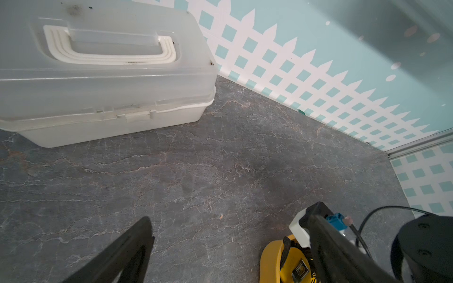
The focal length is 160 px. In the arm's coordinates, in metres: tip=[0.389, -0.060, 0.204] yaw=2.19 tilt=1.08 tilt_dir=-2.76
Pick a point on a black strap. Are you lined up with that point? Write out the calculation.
Black strap: at (287, 242)
Where the gripper would land if lowered vertically: (179, 237)
Offset right in the picture ≈ 0.152 m
Offset up in the picture ≈ -0.007 m
Picture right, in the arm's axes = (cos(yaw), sin(yaw)) = (cos(2.19), sin(2.19)) = (-0.580, 0.814)
Picture up, in the arm's axes = (-sin(yaw), cos(yaw)) = (-0.814, -0.580)
Move = offset right · picture right + offset up · picture up = 0.152 · (-0.580, 0.814) + (-0.007) · (-0.814, -0.580) = (-0.082, 0.128) m
Target = tip + move = (0.389, -0.060) + (-0.082, 0.128) = (0.307, 0.068) m
Length of the move = √((-0.082)² + 0.128²) = 0.152 m
Lined up (within 0.02 m)? 0.152 ≥ 0.02, so no
